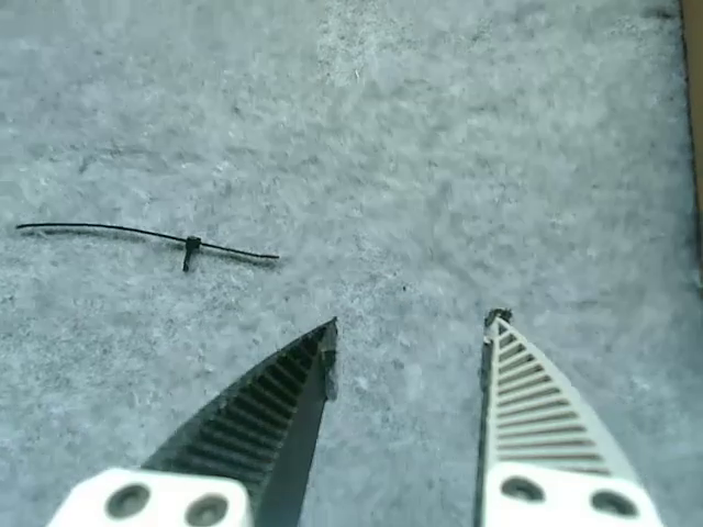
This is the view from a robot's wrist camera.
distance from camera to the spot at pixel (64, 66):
21.7 cm
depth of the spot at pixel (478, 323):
17.5 cm
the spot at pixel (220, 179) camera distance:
19.7 cm
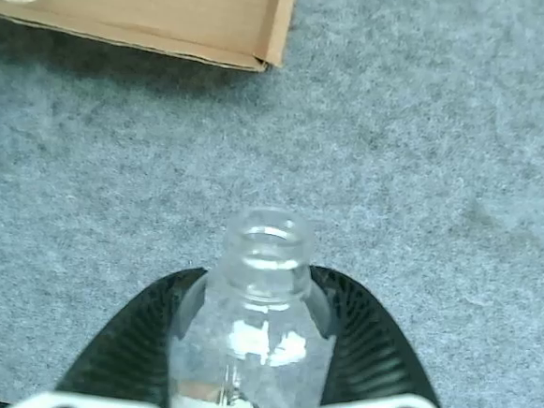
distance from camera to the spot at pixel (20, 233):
22.4 cm
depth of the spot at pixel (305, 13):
18.6 cm
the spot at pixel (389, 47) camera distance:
19.1 cm
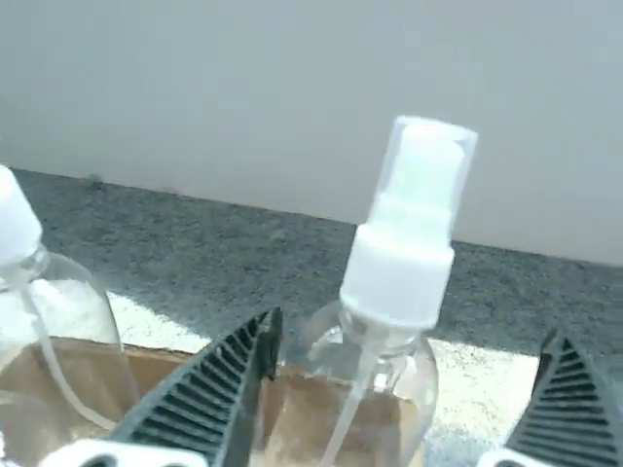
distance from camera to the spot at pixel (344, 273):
27.7 cm
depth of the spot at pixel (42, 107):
32.2 cm
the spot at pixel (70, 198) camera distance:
32.4 cm
